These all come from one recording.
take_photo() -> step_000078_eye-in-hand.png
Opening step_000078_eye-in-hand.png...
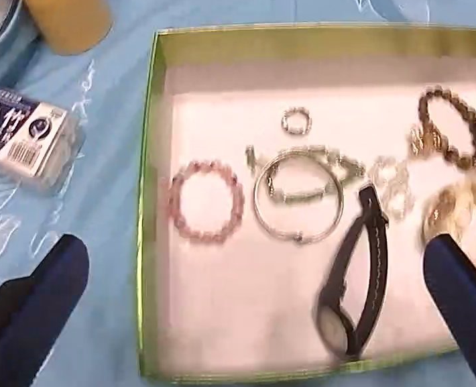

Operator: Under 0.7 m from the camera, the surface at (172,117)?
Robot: yes
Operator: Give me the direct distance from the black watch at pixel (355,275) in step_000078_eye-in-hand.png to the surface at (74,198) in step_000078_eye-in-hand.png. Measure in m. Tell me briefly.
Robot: About 0.200 m.
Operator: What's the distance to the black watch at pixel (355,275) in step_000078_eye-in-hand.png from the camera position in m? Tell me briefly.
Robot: It's 0.257 m away.
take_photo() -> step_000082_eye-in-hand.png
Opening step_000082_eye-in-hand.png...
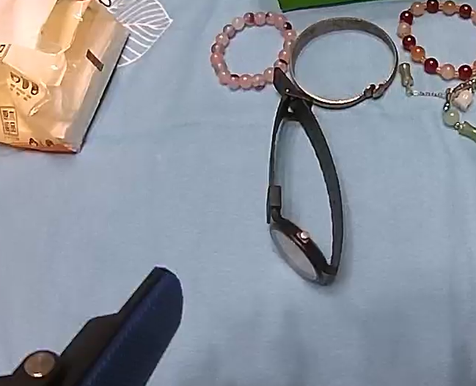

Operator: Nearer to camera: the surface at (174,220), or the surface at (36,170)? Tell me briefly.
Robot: The surface at (174,220) sits closer.
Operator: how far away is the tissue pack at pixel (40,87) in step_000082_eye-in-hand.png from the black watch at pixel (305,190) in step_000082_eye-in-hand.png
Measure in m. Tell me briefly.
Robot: About 0.169 m, straight-line.
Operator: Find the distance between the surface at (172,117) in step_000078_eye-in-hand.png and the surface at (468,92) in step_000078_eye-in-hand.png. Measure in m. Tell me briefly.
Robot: It's about 0.247 m.
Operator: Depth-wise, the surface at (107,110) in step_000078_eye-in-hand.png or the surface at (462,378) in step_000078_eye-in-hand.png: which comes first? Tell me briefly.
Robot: Looks like the surface at (462,378) in step_000078_eye-in-hand.png.
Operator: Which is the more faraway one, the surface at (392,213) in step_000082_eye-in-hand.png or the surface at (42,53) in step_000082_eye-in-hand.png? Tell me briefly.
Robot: That's the surface at (42,53) in step_000082_eye-in-hand.png.
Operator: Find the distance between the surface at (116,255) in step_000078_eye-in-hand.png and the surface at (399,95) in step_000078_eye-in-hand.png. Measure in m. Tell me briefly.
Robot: Roughly 0.243 m in a straight line.
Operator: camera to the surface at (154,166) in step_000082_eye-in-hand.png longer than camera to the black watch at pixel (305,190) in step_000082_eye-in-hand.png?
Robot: yes
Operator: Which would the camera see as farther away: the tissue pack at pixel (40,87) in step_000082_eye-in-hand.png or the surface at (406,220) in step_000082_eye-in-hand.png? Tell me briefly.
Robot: I think the tissue pack at pixel (40,87) in step_000082_eye-in-hand.png.
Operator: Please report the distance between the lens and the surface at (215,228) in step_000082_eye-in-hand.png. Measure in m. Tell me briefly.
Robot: About 0.230 m from the camera.
